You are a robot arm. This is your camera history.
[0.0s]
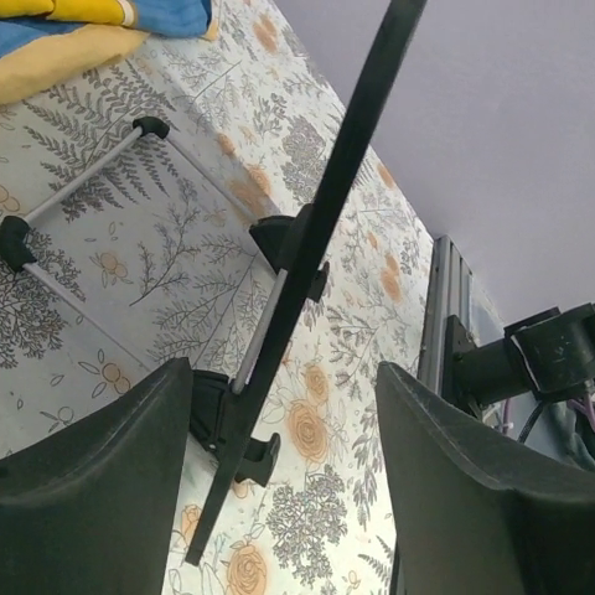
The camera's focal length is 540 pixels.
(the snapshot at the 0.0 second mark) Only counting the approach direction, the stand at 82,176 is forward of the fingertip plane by 146 mm.
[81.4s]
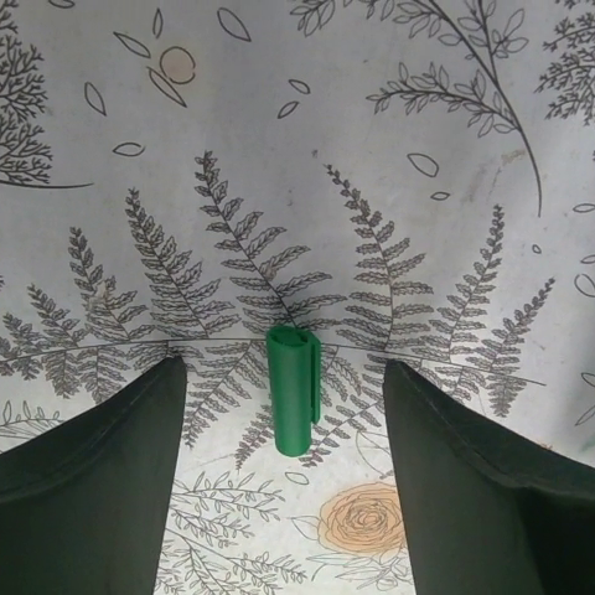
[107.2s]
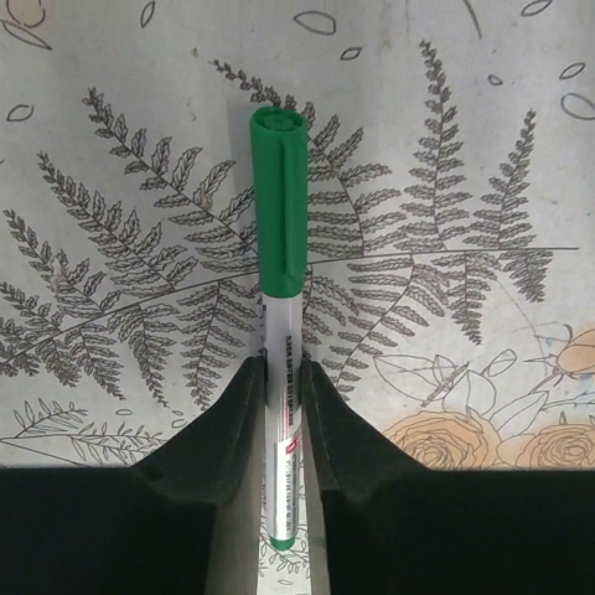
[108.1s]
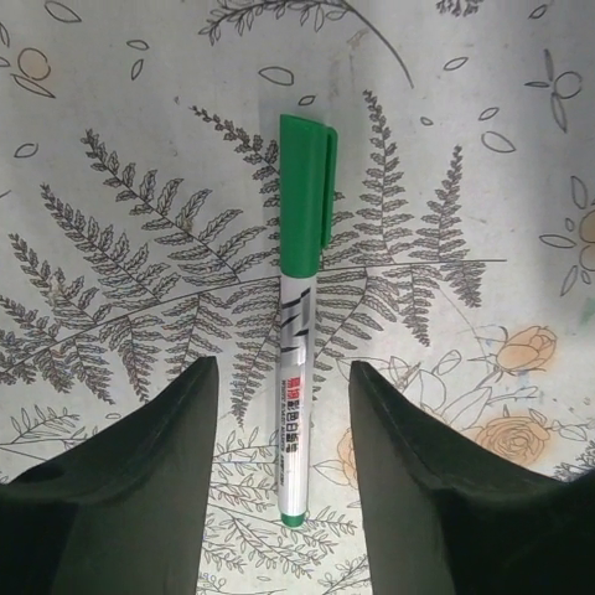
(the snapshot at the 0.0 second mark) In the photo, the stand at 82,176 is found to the left of the gripper.
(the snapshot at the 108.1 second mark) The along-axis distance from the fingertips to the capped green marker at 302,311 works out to 17 mm.
